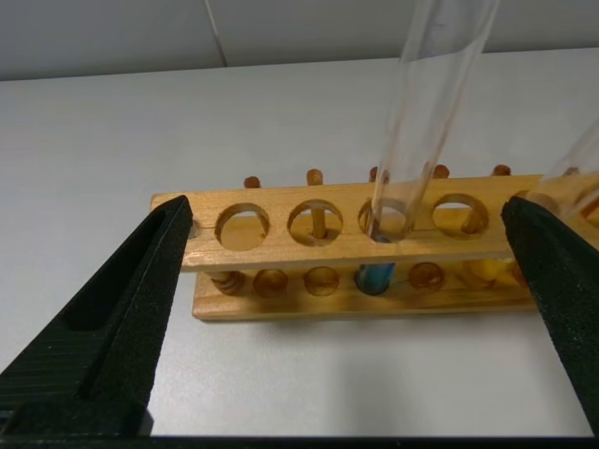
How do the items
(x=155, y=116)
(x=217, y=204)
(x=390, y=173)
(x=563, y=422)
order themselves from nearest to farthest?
1. (x=390, y=173)
2. (x=217, y=204)
3. (x=563, y=422)
4. (x=155, y=116)

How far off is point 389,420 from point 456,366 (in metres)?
0.047

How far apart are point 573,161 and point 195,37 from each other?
1.015 ft

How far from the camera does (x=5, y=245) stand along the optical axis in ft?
0.945

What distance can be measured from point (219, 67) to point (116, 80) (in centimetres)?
9.1

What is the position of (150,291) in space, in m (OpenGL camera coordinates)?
(-0.034, -0.015, -0.092)

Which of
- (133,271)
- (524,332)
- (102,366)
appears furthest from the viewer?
(524,332)

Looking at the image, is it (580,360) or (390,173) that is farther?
(390,173)

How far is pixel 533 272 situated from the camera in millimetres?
102

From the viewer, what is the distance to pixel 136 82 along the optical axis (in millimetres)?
356

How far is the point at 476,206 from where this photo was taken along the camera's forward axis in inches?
6.56

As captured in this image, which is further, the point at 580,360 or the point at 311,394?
the point at 311,394

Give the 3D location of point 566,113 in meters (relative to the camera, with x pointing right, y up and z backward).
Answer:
(0.203, 0.085, -0.295)

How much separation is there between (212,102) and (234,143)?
51 mm

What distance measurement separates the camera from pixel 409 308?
0.222m

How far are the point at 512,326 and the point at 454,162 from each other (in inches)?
4.68

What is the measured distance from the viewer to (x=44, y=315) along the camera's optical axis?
0.258 m

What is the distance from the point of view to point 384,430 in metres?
0.206

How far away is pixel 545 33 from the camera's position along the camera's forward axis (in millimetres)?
327

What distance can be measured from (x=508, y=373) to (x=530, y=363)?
0.55 inches

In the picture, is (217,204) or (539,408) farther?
(539,408)

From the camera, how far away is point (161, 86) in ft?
1.150

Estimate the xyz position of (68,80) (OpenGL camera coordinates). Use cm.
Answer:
(-20.8, 13.1, -36.7)
